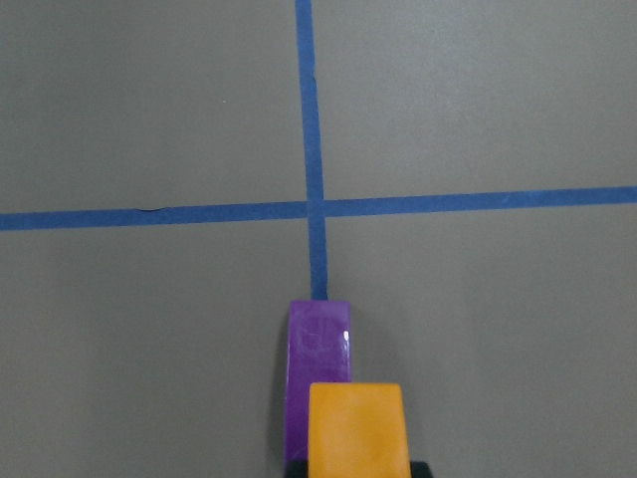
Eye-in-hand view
What's the camera depth reading for the surface at x=337, y=159?
a: 26.7cm
b: 47.7cm
c: 14.9cm
d: 8.3cm
a
What's the depth of the surface at x=248, y=38 in this frame?
a: 27.8cm
b: 17.1cm
c: 45.0cm
d: 73.0cm
a
Camera distance of the surface at x=5, y=103?
a: 70.7cm
b: 43.9cm
c: 27.2cm
d: 16.9cm
c
Distance of the surface at x=185, y=423 from the lens?
a: 38.5cm
b: 24.5cm
c: 60.6cm
b
Length of the straight line joining the surface at x=185, y=423 and the surface at x=337, y=159?
a: 16.7cm
b: 9.4cm
c: 5.3cm
a
Estimate how far from the lens the surface at x=155, y=121 is.
a: 27.0cm
b: 18.6cm
c: 39.3cm
a
